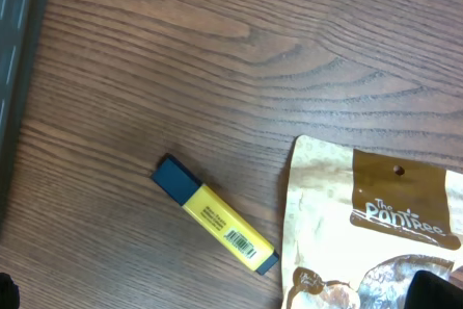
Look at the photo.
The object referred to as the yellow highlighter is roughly 0.115 m long.
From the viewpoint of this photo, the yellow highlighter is 0.252 m away.
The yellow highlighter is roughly 0.024 m across.
